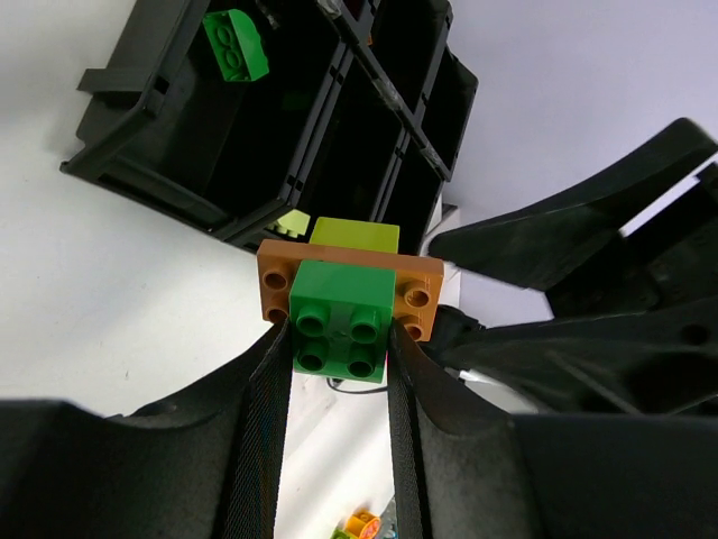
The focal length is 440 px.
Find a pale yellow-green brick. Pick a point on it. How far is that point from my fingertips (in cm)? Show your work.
Where the fingertips would meet: at (340, 324), depth ≈ 14.9 cm
Pale yellow-green brick: at (353, 235), depth ≈ 15.8 cm
Ahead = object depth - fingertip depth = 15.8 - 14.9 = 0.9 cm
Right of the fingertips ≈ 0.5 cm
Down from the fingertips ≈ -3.1 cm
Total distance = √(ahead² + right² + down²) = √(0.9² + 0.5² + (-3.1)²) = 3.3 cm
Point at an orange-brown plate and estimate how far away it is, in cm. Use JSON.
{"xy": [282, 282], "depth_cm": 15.1}
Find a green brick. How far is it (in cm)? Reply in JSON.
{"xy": [237, 46], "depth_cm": 31.3}
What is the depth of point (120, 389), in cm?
32.6
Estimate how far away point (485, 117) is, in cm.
67.3
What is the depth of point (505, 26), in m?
0.593
